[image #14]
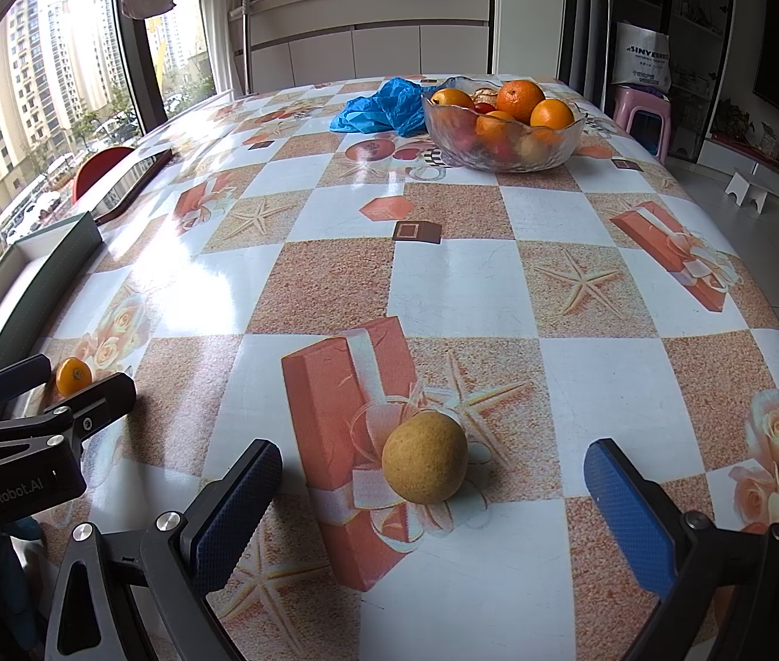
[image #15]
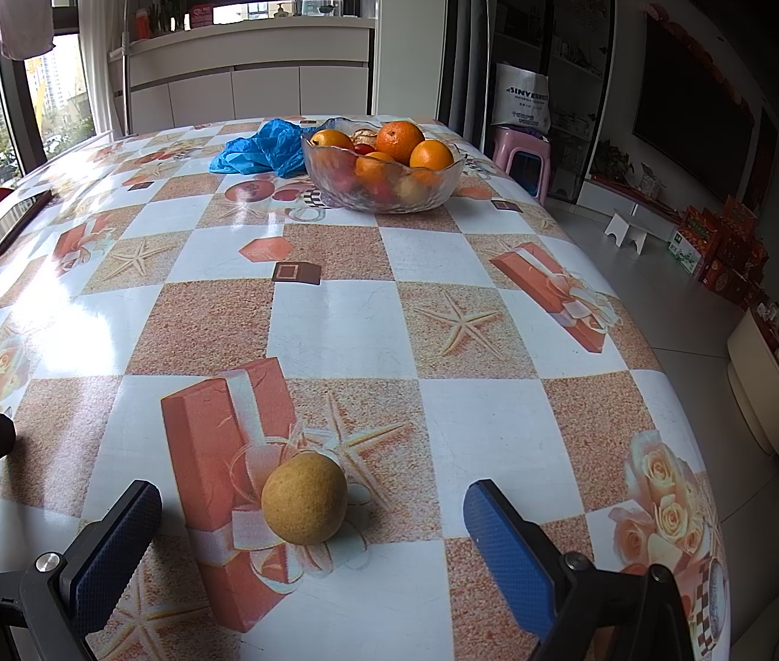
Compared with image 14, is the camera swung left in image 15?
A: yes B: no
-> B
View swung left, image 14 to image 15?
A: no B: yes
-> A
